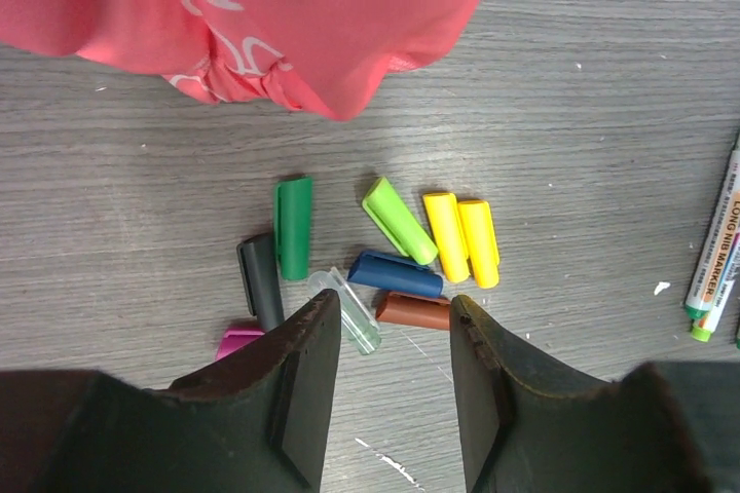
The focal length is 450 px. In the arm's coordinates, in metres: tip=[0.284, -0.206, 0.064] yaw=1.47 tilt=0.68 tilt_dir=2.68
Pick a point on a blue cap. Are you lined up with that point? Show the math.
Blue cap: pixel (383, 271)
Spot straight below the gripper: (368, 269)
Error right in the picture ~ 0.006 m
Error up in the picture ~ -0.001 m
Picture right, in the arm's axes = (cos(yaw), sin(yaw)) = (cos(1.47), sin(1.47)) = (0.101, 0.995)
Picture up, in the arm's axes = (-sin(yaw), cos(yaw)) = (-0.995, 0.101)
Move = error right * picture right + error up * picture up = 0.006 * (0.101, 0.995) + (-0.001) * (-0.995, 0.101) = (0.002, 0.006) m
Target = tip + move = (0.284, -0.206) + (0.002, 0.006) = (0.286, -0.200) m
Distance to move = sqrt(0.002**2 + 0.006**2) = 0.006 m
Lined up (within 0.02 m)? 0.006 < 0.02, so yes
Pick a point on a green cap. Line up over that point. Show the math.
Green cap: pixel (293, 192)
Spot straight below the gripper: (368, 269)
Error right in the picture ~ -0.029 m
Error up in the picture ~ 0.033 m
Picture right, in the arm's axes = (cos(yaw), sin(yaw)) = (cos(1.47), sin(1.47)) = (0.101, 0.995)
Picture up, in the arm's axes = (-sin(yaw), cos(yaw)) = (-0.995, 0.101)
Move = error right * picture right + error up * picture up = -0.029 * (0.101, 0.995) + 0.033 * (-0.995, 0.101) = (-0.036, -0.026) m
Target = tip + move = (0.284, -0.206) + (-0.036, -0.026) = (0.248, -0.232) m
Distance to move = sqrt((-0.036)**2 + (-0.026)**2) = 0.044 m
Lined up already (within 0.02 m)? 0.044 >= 0.02, so no
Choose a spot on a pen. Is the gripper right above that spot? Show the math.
Pen: pixel (707, 276)
Spot straight below the gripper: (368, 269)
Error right in the picture ~ 0.188 m
Error up in the picture ~ -0.020 m
Picture right, in the arm's axes = (cos(yaw), sin(yaw)) = (cos(1.47), sin(1.47)) = (0.101, 0.995)
Picture up, in the arm's axes = (-sin(yaw), cos(yaw)) = (-0.995, 0.101)
Move = error right * picture right + error up * picture up = 0.188 * (0.101, 0.995) + (-0.020) * (-0.995, 0.101) = (0.039, 0.185) m
Target = tip + move = (0.284, -0.206) + (0.039, 0.185) = (0.323, -0.021) m
Distance to move = sqrt(0.039**2 + 0.185**2) = 0.189 m
Lined up (within 0.02 m)? 0.189 >= 0.02, so no
